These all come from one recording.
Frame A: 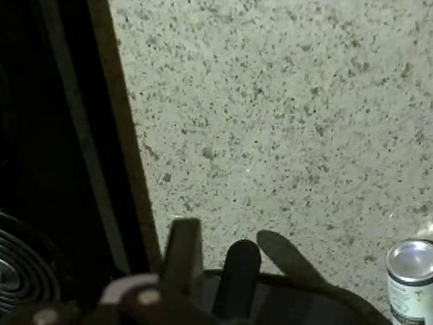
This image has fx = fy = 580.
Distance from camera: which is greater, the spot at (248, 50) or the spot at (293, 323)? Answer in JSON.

{"value": "spot at (293, 323)"}

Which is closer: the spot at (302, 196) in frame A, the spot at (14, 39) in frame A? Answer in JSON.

{"value": "spot at (14, 39) in frame A"}

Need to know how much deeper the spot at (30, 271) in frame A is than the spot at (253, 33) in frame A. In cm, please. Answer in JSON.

{"value_cm": 17.4}

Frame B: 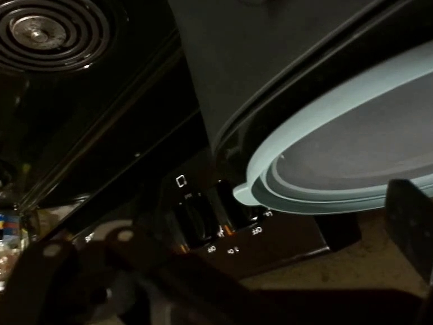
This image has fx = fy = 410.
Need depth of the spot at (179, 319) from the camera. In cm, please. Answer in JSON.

{"value_cm": 10.2}

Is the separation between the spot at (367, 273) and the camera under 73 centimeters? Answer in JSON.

{"value": true}

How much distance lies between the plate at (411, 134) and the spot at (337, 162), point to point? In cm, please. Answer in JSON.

{"value_cm": 4.8}

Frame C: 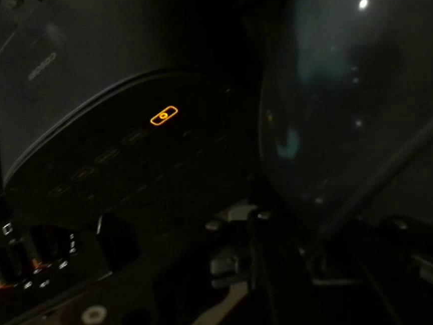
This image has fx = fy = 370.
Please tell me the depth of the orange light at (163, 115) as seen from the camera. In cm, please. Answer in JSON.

{"value_cm": 28.5}

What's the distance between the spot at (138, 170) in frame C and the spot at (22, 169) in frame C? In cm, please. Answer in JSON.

{"value_cm": 9.4}

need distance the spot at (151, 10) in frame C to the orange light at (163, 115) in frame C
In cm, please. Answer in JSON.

{"value_cm": 8.1}

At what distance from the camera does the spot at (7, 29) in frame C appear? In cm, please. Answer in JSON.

{"value_cm": 35.2}

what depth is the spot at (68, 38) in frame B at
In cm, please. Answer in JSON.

{"value_cm": 45.1}

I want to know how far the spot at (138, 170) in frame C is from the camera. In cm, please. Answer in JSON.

{"value_cm": 33.9}

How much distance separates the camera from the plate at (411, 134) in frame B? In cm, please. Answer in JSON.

{"value_cm": 26.9}

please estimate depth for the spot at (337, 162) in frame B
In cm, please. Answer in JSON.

{"value_cm": 28.5}

